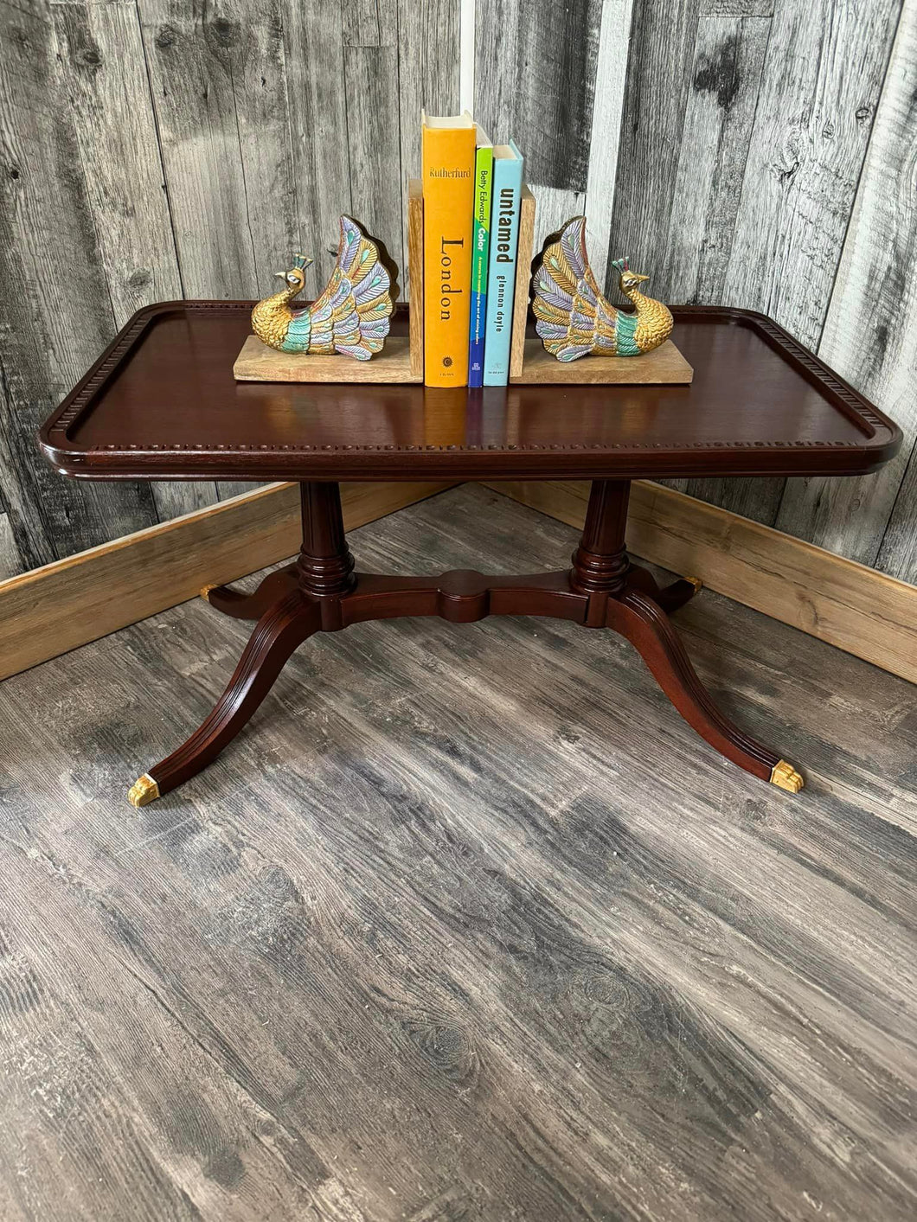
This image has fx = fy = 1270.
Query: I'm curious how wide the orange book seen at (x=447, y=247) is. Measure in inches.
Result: ~1.6 inches
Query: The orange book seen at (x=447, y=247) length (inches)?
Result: ~9.1 inches
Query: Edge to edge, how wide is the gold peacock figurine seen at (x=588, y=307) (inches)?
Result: ~5.2 inches
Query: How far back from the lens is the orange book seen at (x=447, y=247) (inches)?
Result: ~43.4 inches
